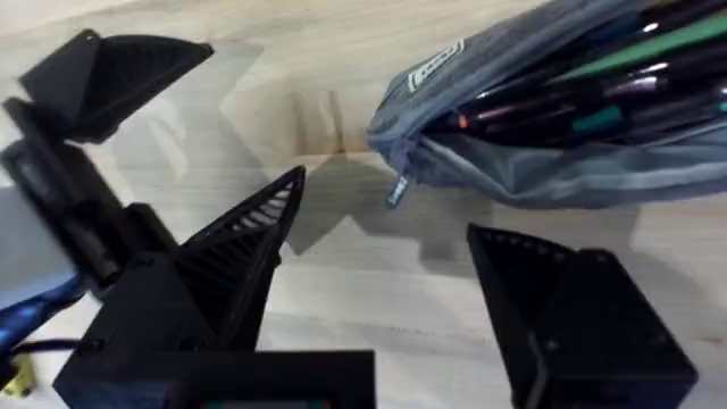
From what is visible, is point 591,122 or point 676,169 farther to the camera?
point 591,122

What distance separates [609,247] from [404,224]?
0.131 m

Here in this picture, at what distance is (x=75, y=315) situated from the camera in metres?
0.482

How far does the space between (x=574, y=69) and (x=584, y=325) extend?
14.3cm

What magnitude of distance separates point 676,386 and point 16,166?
0.960ft

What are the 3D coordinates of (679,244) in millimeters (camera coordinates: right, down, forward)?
(180, 27, 240)

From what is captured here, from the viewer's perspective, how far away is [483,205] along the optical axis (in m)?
0.278

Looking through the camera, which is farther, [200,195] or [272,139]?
[200,195]

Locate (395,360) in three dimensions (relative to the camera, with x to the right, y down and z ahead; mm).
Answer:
(22, 129, 331)

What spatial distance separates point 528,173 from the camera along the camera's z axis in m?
0.195

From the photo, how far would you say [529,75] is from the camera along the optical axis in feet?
0.693

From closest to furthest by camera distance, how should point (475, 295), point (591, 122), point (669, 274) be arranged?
point (591, 122), point (669, 274), point (475, 295)

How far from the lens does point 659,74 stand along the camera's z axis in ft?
0.648

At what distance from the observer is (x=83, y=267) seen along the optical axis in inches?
8.46

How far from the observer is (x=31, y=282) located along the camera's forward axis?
195 mm

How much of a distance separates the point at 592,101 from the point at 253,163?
9.69 inches

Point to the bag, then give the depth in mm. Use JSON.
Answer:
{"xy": [569, 114], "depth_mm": 213}

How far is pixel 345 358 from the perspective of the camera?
101 mm
